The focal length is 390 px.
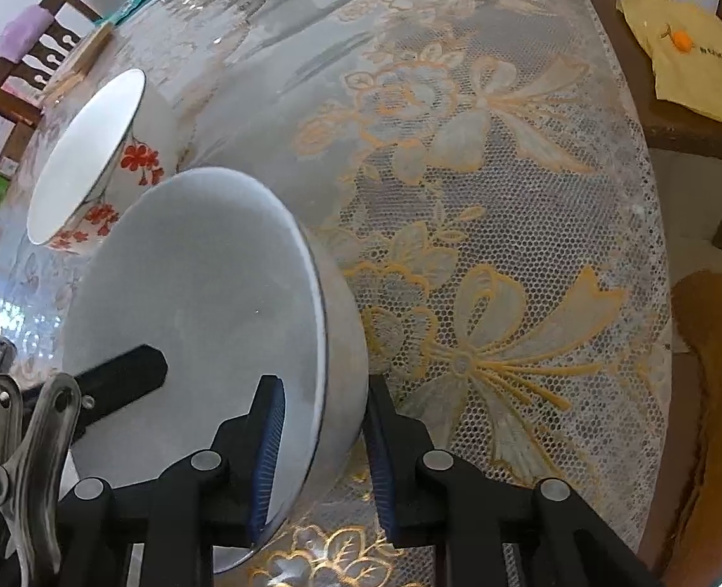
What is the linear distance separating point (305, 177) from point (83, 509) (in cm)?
16.9

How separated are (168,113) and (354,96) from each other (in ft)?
0.368

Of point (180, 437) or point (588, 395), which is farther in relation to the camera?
point (180, 437)

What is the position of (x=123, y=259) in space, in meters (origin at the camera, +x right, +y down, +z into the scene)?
(-0.096, -0.014, 0.137)

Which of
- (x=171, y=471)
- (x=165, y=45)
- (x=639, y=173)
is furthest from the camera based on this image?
(x=165, y=45)

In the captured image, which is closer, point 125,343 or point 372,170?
point 125,343

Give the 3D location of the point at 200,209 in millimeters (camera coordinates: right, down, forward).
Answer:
(-58, -31, 132)

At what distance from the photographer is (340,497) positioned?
133 millimetres

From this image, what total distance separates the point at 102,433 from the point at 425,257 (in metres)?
0.149

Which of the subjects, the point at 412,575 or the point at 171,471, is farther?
the point at 412,575

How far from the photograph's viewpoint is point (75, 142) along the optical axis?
0.212 m

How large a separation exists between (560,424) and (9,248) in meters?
0.580

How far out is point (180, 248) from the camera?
0.469ft

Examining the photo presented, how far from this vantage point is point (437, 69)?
180mm

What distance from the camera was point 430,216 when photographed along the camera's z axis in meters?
0.156

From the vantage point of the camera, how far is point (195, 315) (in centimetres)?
15.5

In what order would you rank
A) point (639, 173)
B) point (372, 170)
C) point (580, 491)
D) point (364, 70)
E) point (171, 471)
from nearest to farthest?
point (171, 471) < point (580, 491) < point (639, 173) < point (372, 170) < point (364, 70)

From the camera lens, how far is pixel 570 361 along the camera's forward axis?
0.121 meters

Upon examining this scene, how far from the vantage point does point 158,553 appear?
0.156 feet

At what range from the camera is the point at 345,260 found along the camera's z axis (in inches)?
6.46

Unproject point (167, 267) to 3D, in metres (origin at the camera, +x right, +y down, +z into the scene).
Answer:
(-0.079, -0.011, 0.146)

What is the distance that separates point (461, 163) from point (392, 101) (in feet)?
0.183

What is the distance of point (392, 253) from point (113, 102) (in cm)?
21.8
